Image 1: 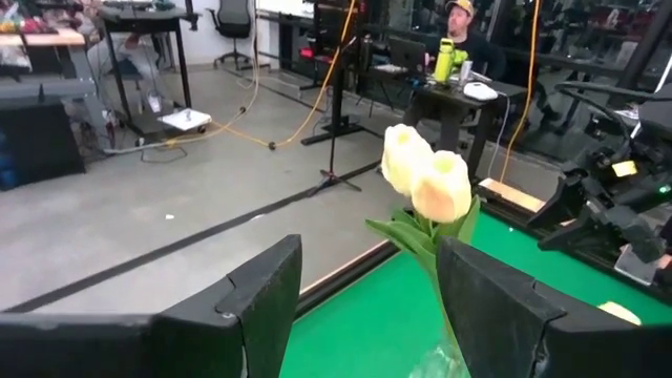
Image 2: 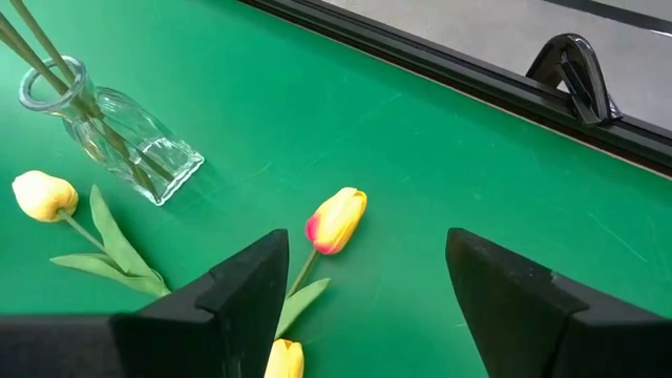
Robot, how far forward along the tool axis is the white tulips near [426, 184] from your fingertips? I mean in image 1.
8.3 cm.
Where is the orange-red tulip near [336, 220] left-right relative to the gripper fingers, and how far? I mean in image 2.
1.0 cm left.
